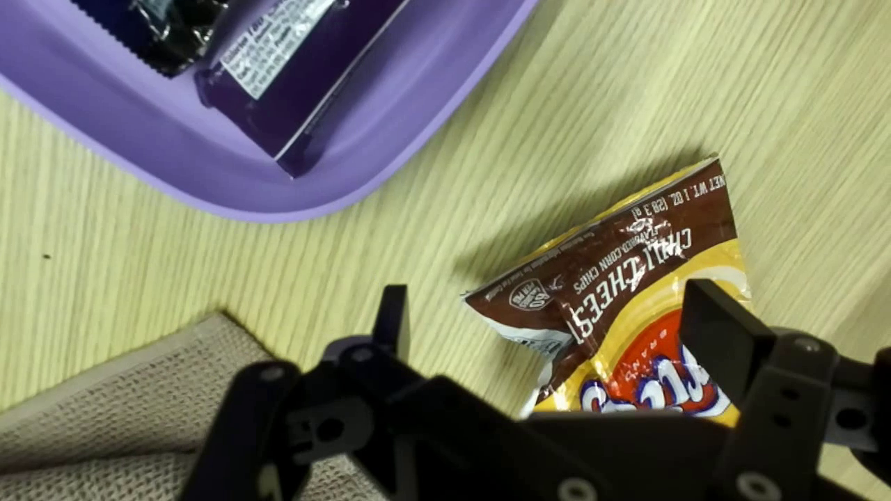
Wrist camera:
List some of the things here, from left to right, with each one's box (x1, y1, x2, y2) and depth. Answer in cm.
purple plastic tray: [0, 0, 537, 223]; 17.8 cm
beige cloth: [0, 315, 382, 501]; 24.7 cm
purple snack bar: [196, 0, 407, 177]; 16.6 cm
chili cheese chip bag: [464, 158, 750, 424]; 20.3 cm

